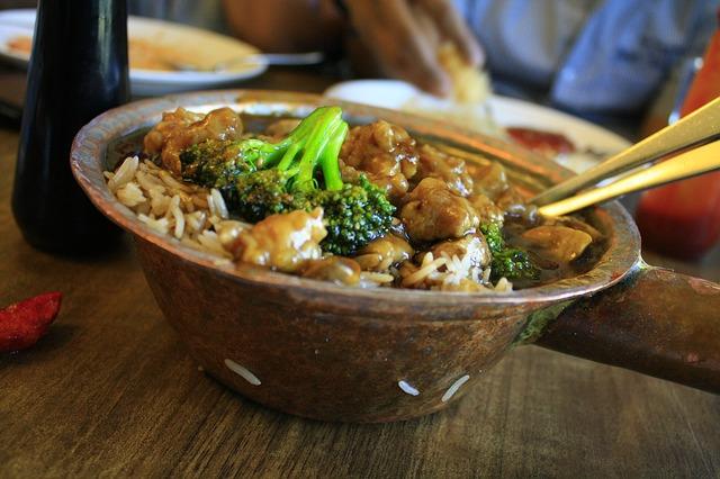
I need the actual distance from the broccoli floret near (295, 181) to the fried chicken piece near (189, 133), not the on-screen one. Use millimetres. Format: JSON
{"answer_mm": 42}

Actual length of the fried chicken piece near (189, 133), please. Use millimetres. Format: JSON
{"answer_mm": 32}

